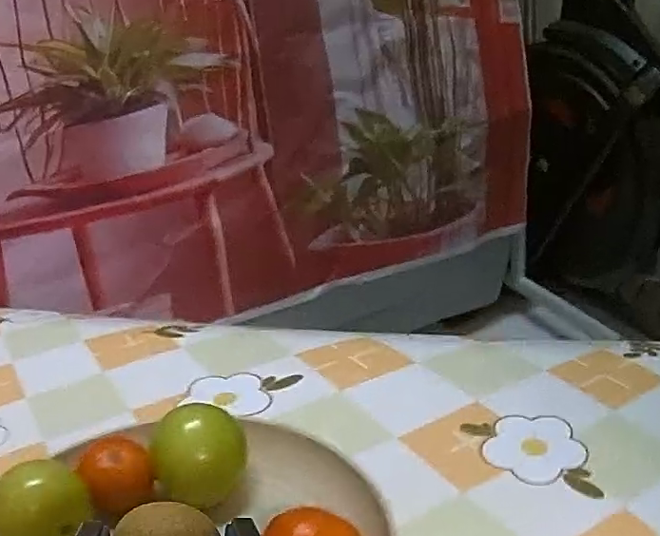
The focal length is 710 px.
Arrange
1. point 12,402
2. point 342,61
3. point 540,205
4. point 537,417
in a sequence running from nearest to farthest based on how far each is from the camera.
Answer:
point 537,417 < point 12,402 < point 342,61 < point 540,205

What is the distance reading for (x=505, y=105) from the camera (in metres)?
1.202

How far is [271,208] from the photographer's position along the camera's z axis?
106.2 cm

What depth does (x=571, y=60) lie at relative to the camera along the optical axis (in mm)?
1192

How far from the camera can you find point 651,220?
1.168 metres

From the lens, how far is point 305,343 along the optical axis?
46.6 cm

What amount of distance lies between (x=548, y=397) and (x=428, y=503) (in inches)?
4.38

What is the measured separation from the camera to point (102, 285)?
0.965m

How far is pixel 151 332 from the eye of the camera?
49.8cm

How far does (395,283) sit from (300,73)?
15.87 inches

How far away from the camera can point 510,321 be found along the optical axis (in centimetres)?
138.6

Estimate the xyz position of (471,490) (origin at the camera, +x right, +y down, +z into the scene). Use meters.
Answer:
(0.071, 0.104, 0.328)

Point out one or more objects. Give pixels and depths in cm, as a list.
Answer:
- red printed backdrop [104, 41]: 85.7 cm
- table [627, 469]: 32.9 cm

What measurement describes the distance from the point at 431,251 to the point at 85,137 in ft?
2.037

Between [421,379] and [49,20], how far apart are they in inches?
26.66

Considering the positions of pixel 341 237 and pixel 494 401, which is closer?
pixel 494 401

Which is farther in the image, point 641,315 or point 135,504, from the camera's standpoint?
point 641,315

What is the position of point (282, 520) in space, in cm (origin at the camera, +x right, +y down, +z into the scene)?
(-1.7, 10.1, 27.3)
